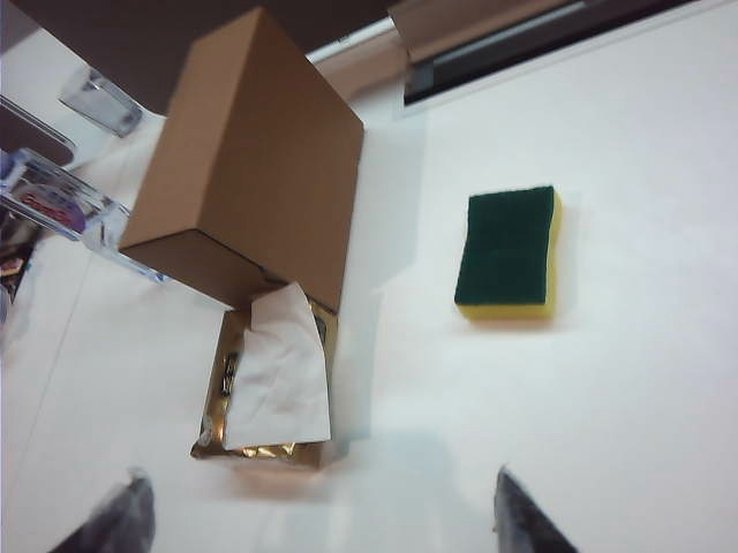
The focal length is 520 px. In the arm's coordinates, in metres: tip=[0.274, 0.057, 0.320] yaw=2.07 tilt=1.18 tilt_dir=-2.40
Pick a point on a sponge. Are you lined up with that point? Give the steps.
Sponge: at (505, 273)
Spot straight below the gripper: below the image
Offset right in the image ≈ -0.028 m
Offset up in the image ≈ 0.197 m
Image right, in the arm's axes = (cos(yaw), sin(yaw)) = (cos(2.07), sin(2.07)) = (-0.479, 0.878)
Image up, in the arm's axes = (-sin(yaw), cos(yaw)) = (-0.878, -0.479)
Move = offset right · image right + offset up · image up = -0.028 · (-0.479, 0.878) + 0.197 · (-0.878, -0.479) = (-0.160, -0.119) m
New position = tip + move = (0.274, 0.057) + (-0.160, -0.119) = (0.114, -0.062) m
Length of the move = √((-0.160)² + (-0.119)²) = 0.199 m
Lined up (within 0.02 m)? 0.199 ≥ 0.02, so no
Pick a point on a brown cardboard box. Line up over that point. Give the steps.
Brown cardboard box: at (242, 212)
Spot straight below the gripper: below the image
Offset right in the image ≈ -0.196 m
Offset up in the image ≈ 0.238 m
Image right, in the arm's axes = (cos(yaw), sin(yaw)) = (cos(2.07), sin(2.07)) = (-0.479, 0.878)
Image up, in the arm's axes = (-sin(yaw), cos(yaw)) = (-0.878, -0.479)
Move = offset right · image right + offset up · image up = -0.196 · (-0.479, 0.878) + 0.238 · (-0.878, -0.479) = (-0.115, -0.286) m
New position = tip + move = (0.274, 0.057) + (-0.115, -0.286) = (0.159, -0.229) m
Length of the move = √((-0.115)² + (-0.286)²) = 0.308 m
Already lined up (within 0.02 m)? 0.308 ≥ 0.02, so no
